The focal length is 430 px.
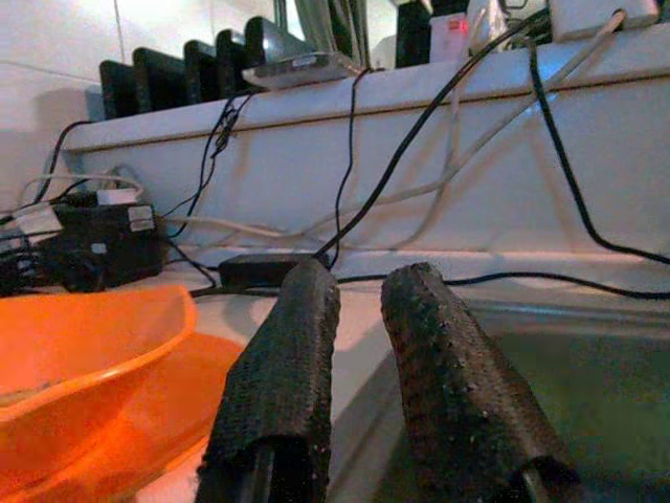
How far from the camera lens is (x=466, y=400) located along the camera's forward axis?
60mm

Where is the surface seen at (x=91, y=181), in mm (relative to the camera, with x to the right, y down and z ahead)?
(-379, -102, 648)

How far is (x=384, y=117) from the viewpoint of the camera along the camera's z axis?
1.482ft

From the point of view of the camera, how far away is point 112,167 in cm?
68.4

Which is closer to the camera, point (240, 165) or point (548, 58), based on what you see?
point (548, 58)

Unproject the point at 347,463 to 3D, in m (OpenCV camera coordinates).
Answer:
(0.006, 0.101, 0.196)

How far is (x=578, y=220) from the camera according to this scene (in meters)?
0.401

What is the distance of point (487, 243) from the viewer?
1.479 ft

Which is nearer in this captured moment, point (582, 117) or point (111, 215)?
point (582, 117)

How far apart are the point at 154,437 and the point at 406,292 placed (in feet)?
0.623

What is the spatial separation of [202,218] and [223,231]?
3.6 cm

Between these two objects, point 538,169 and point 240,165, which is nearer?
point 538,169

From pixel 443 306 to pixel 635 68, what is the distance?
0.393 m

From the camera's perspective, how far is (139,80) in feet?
2.168

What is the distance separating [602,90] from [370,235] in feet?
0.876

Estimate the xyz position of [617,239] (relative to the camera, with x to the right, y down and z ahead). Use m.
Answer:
(0.266, -0.008, 0.390)

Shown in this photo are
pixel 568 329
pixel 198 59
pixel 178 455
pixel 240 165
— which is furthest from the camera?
pixel 198 59

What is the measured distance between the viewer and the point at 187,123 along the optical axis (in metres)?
0.577

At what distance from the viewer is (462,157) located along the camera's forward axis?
41.8 centimetres

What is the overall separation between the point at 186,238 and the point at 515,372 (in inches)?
23.86

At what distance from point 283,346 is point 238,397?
0.034 feet

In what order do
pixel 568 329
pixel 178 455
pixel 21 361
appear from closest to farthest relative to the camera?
pixel 178 455
pixel 21 361
pixel 568 329

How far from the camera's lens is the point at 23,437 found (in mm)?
145
